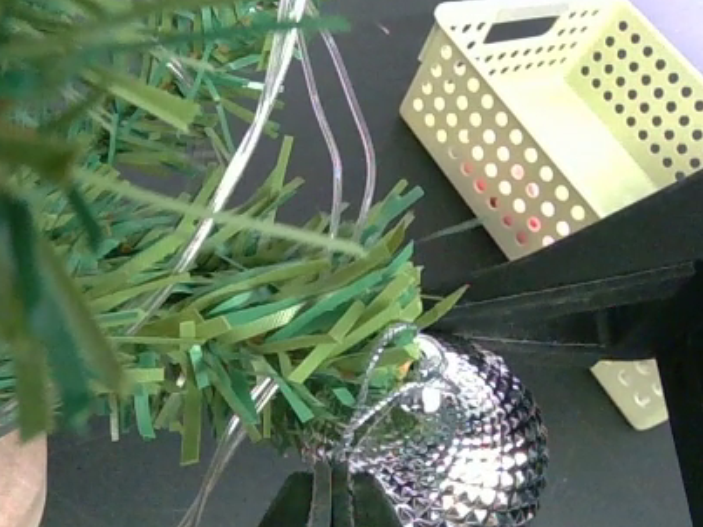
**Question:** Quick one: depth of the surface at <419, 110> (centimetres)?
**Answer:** 47.5

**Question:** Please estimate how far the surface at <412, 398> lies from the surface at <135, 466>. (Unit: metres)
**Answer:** 0.215

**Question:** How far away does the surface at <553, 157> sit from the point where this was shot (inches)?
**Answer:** 15.6

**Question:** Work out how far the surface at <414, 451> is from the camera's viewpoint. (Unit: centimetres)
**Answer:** 11.7

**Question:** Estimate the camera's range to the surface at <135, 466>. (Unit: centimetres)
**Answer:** 29.5

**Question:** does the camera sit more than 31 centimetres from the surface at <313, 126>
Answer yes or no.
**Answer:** Yes

